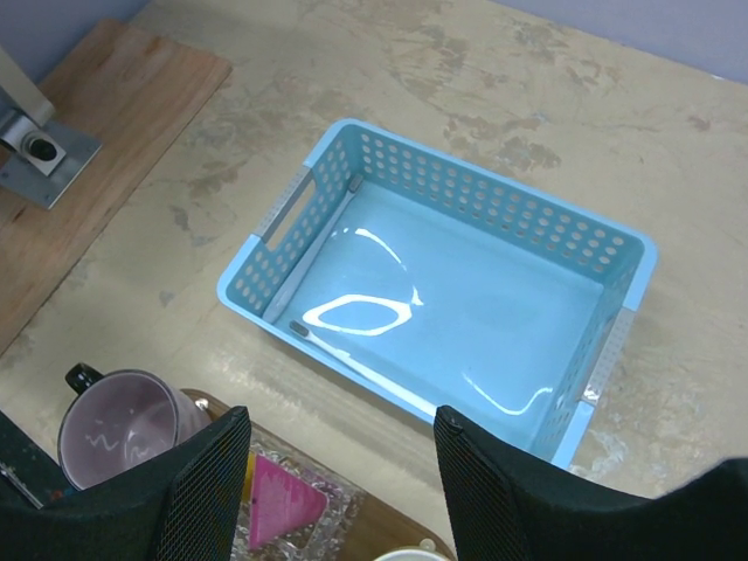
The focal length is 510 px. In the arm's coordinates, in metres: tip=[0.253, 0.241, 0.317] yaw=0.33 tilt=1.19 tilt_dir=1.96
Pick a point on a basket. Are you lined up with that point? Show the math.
Basket: at (442, 281)
Going straight down, the gripper lands at: (396, 488)
Gap right in the picture ≈ 0.052 m
Gap up in the picture ≈ 0.184 m
Picture right, in the arm's axes = (cos(yaw), sin(yaw)) = (cos(0.33), sin(0.33)) = (0.946, 0.324)
Picture up, in the arm's axes = (-sin(yaw), cos(yaw)) = (-0.324, 0.946)
Move = gap right × picture right + gap up × picture up = 0.052 × (0.946, 0.324) + 0.184 × (-0.324, 0.946) = (-0.010, 0.191) m
Goal = tip + move = (0.253, 0.241) + (-0.010, 0.191) = (0.243, 0.432) m
Length of the move = √((-0.010)² + 0.191²) = 0.191 m
Lined up (within 0.02 m)? 0.191 ≥ 0.02, so no
